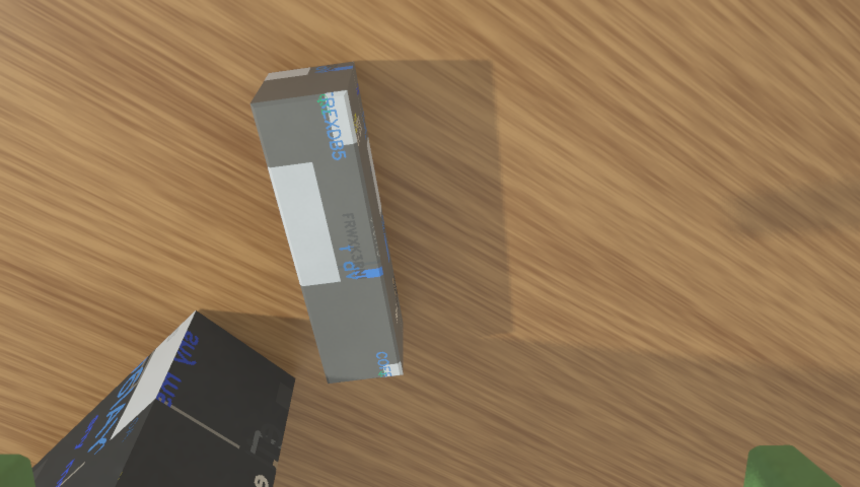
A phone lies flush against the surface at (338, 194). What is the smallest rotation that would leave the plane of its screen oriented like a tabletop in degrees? 0
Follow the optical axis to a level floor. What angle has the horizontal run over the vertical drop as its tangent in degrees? 31
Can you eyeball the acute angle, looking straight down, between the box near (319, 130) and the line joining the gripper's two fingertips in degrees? 83
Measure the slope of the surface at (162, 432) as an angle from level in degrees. 90
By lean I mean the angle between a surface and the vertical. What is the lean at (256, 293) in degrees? 90
